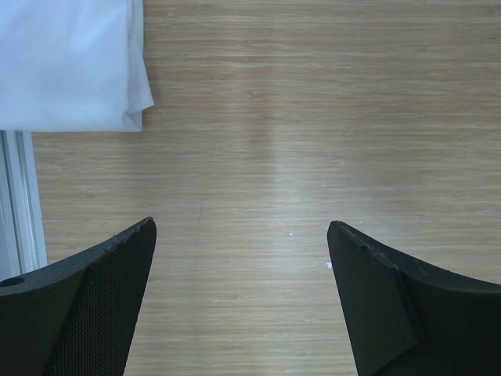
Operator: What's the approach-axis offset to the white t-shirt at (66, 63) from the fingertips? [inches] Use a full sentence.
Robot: Ignoring sideways offset, the white t-shirt at (66, 63) is ahead of the fingertips along the gripper's pointing direction by 7.7 in.
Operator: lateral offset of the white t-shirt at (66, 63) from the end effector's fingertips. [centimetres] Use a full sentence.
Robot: To line the gripper up with the white t-shirt at (66, 63), it needs to move 16.9 cm to the left.
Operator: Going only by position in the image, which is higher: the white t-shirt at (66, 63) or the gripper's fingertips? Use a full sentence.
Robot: The white t-shirt at (66, 63) is higher in the image.
